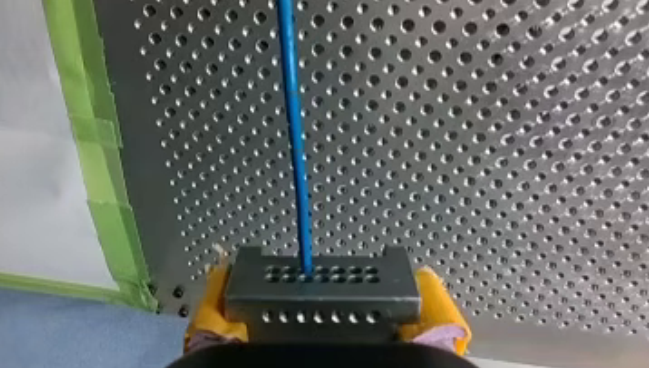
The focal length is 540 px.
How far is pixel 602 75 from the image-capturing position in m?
0.369

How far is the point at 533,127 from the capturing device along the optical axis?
39.9cm

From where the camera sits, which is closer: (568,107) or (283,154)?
(568,107)

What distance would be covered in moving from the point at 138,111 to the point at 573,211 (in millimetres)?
358

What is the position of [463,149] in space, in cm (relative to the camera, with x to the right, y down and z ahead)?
(10.5, -2.6, 41.9)

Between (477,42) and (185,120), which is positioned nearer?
(477,42)

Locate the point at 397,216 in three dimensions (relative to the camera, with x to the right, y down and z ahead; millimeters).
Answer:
(63, 28, 465)

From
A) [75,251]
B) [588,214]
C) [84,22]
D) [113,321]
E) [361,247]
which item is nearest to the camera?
[84,22]

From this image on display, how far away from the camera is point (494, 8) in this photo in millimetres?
354

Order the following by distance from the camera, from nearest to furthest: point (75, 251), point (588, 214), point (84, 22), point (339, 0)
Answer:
point (339, 0)
point (84, 22)
point (588, 214)
point (75, 251)

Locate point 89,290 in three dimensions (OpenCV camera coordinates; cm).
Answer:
(-26.4, 12.1, 60.8)

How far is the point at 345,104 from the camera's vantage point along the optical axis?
1.359 ft

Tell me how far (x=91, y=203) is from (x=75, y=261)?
100 millimetres

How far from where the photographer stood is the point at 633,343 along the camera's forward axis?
512 mm

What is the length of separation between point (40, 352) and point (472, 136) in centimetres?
62.8

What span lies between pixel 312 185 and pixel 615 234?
248mm

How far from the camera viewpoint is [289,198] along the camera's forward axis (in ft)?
1.549

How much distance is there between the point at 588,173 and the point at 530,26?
0.127m

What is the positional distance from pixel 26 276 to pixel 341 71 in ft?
1.475

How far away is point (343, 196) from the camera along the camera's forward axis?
18.21 inches

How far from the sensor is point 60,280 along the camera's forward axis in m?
0.603

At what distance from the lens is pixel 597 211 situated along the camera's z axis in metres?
0.437

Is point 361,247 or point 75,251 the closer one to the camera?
point 361,247
